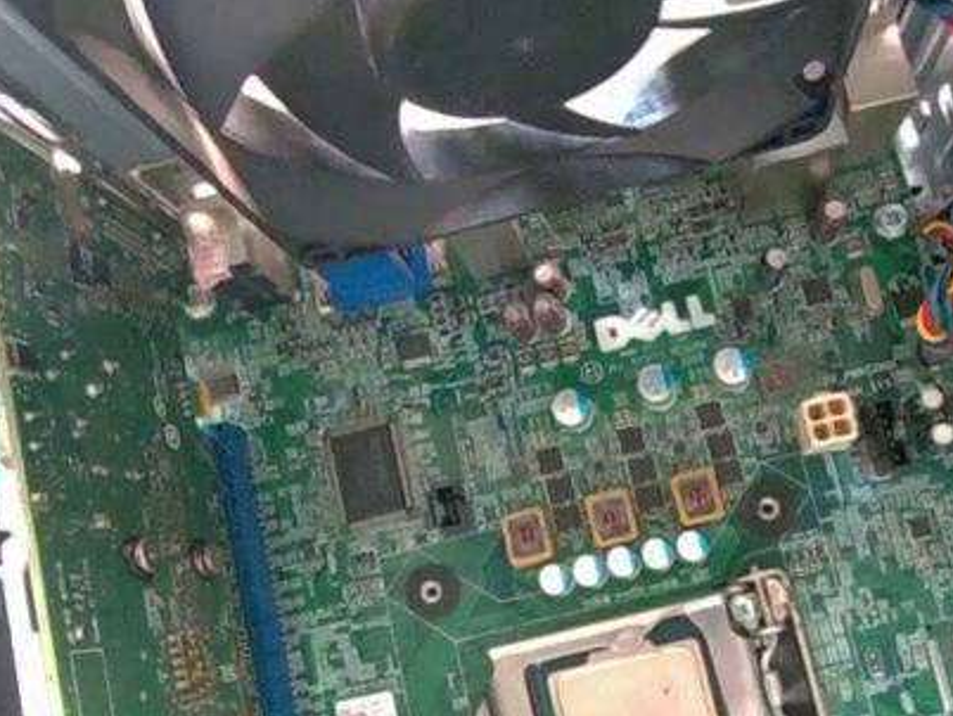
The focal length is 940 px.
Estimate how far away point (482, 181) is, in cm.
16.0
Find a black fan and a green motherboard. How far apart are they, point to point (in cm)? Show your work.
Black fan: at (392, 62), depth ≈ 11.3 cm
Green motherboard: at (491, 477), depth ≈ 20.9 cm
Offset in the image plane ≈ 5.2 cm
Depth offset = 20.9 − 11.3 = 9.6 cm
Distance = √(offset in the image plane² + depth offset²) = √(5.2² + 9.6²) = 10.9 cm
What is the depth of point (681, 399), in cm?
20.8
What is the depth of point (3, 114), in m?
0.155
